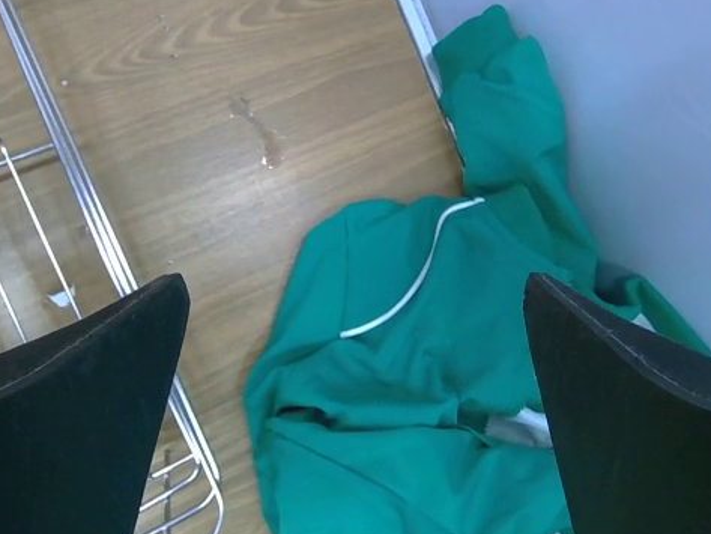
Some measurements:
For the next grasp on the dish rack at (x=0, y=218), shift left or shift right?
left
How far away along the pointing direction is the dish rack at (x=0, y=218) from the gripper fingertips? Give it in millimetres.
~138 mm
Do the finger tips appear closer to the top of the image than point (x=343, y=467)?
yes
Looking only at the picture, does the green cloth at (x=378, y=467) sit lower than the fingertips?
yes
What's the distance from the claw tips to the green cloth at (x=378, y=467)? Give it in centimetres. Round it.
~19 cm
